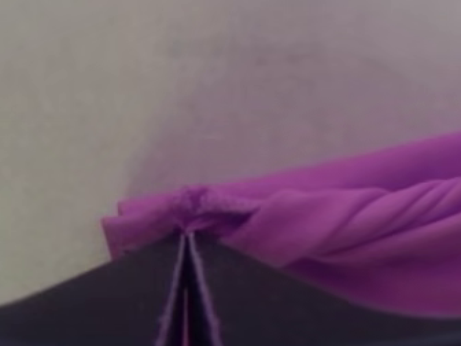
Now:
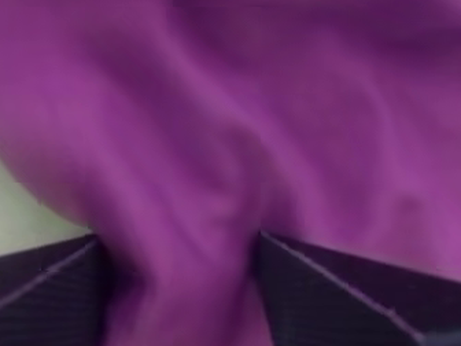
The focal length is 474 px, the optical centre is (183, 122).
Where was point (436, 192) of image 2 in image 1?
out of view
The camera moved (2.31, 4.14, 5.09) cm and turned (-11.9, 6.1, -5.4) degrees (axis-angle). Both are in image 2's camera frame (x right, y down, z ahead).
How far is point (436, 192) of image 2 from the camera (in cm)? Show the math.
Match in image 1: out of view, so can't triangulate
Estimated depth ~ 11.7 cm
